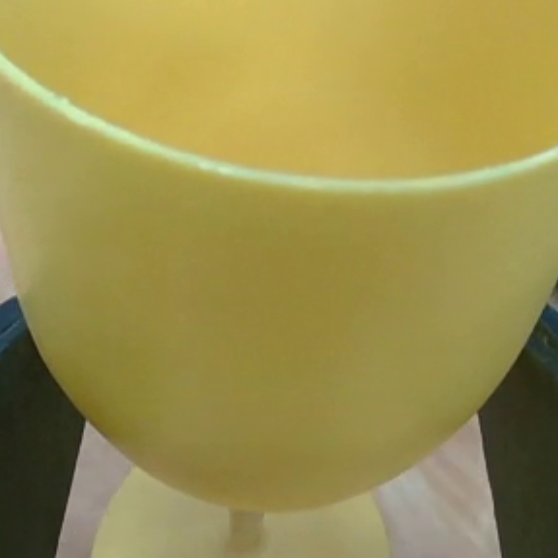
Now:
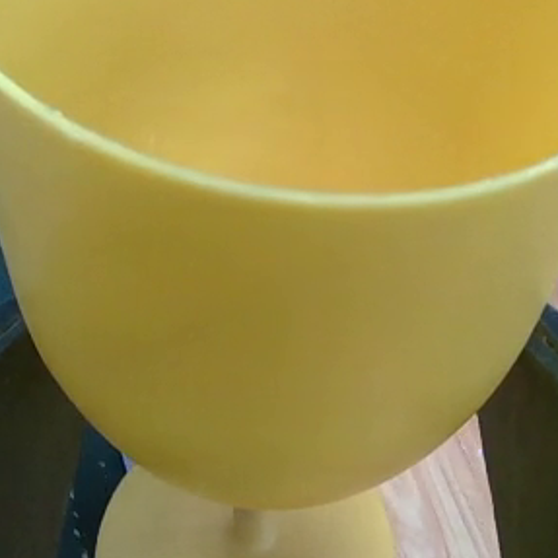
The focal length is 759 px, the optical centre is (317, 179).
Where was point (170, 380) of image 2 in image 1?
moved
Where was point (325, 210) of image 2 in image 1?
moved
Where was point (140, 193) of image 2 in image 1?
moved
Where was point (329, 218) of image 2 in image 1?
moved
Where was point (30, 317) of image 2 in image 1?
on the gripper
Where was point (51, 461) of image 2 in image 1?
on the gripper
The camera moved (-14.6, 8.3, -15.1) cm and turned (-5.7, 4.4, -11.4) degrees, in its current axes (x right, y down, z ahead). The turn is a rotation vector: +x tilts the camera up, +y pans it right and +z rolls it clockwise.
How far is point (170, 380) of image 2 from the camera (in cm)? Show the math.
In image 1: it moved, so can't triangulate
Estimated depth ≈ 8.0 cm
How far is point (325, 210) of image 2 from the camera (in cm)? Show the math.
In image 1: it moved, so can't triangulate
Estimated depth ≈ 5.9 cm
